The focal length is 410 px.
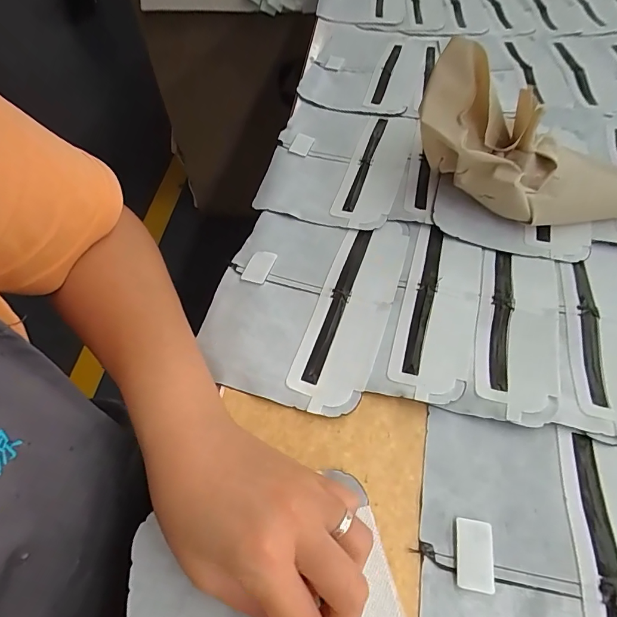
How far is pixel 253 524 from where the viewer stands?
0.178m

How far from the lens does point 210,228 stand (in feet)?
4.426

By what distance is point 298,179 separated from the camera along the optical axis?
39.2 centimetres

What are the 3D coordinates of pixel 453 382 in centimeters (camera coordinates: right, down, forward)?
(9.5, 4.8, 26.6)

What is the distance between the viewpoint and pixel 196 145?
116.6cm

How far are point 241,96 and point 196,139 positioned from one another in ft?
0.704

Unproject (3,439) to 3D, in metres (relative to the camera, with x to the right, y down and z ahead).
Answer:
(-0.132, 0.056, 0.176)

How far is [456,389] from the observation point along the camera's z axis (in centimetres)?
26.3

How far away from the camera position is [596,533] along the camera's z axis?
222mm

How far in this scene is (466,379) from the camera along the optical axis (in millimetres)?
268

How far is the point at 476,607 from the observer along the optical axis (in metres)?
0.206

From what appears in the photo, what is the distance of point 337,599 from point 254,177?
1.118 m

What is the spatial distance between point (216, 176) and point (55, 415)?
1.112 meters

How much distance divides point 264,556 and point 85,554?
0.361 feet

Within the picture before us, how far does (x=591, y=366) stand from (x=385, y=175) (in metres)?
0.229

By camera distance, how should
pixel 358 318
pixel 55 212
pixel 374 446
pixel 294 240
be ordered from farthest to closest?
pixel 294 240 > pixel 358 318 > pixel 374 446 > pixel 55 212

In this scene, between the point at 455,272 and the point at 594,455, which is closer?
the point at 594,455

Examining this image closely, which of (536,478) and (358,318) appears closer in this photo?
(536,478)

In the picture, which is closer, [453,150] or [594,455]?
[594,455]

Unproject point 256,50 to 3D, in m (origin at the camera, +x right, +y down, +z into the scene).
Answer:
(-0.114, -0.572, 0.905)

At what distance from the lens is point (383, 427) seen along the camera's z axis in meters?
0.260

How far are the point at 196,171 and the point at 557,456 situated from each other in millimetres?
1198

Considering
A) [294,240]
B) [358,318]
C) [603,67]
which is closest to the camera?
[358,318]
